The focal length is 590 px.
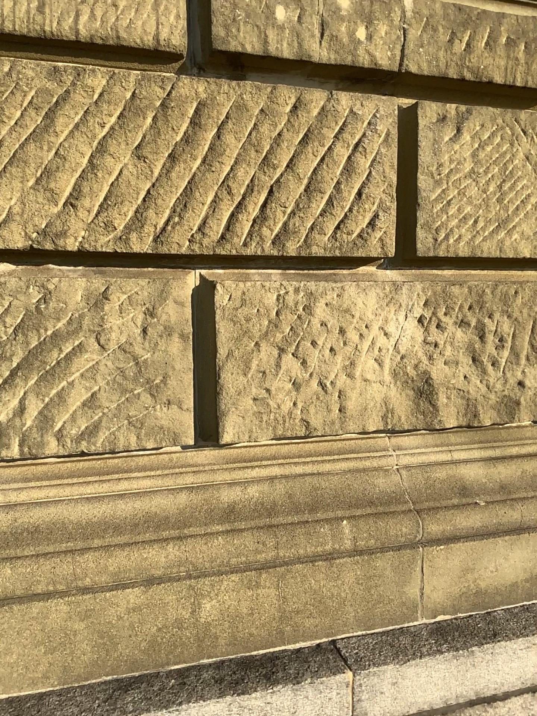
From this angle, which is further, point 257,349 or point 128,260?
point 257,349

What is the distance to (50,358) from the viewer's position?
144 cm

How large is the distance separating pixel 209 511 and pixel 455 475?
2.51 ft

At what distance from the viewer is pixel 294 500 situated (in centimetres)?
166

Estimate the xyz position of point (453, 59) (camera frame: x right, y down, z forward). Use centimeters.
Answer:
(53, -83, 169)

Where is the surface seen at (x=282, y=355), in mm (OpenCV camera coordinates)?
(41, 14, 1624)

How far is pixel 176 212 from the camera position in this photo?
1.51 meters

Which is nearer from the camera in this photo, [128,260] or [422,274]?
[128,260]

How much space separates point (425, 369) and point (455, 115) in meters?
0.75

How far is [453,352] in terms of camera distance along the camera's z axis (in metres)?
1.78

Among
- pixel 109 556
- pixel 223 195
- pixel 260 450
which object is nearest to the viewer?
pixel 109 556

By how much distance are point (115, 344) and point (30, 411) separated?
26 centimetres

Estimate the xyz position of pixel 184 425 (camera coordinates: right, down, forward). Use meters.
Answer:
(-0.22, 0.20, 1.56)

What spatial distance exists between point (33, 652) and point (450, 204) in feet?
5.25

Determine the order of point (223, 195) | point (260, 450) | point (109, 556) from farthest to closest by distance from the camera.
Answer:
point (260, 450)
point (223, 195)
point (109, 556)

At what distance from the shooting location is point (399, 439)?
1851 mm

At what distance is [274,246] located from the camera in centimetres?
159

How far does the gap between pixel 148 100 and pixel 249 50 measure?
0.30 meters

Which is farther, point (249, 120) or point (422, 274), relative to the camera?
point (422, 274)

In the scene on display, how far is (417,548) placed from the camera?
65.6 inches

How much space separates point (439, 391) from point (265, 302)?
602mm

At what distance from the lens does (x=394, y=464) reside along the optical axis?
1.79 metres

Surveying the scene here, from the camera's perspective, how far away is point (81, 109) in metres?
1.43
